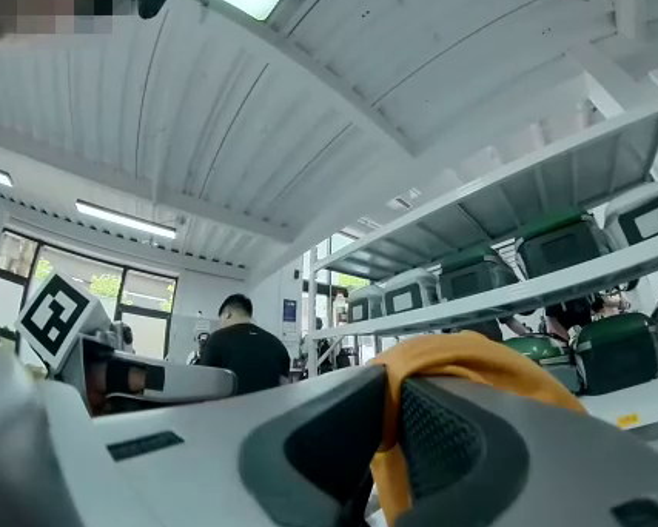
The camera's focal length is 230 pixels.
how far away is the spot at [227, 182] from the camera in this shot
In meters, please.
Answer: Around 2.33m
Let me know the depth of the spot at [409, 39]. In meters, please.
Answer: Around 0.97m
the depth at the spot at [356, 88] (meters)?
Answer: Around 1.33m
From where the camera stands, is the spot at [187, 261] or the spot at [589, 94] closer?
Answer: The spot at [589, 94]
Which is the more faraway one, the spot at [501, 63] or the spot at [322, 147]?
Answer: The spot at [322, 147]
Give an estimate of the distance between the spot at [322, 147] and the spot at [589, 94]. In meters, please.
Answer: Around 2.03m
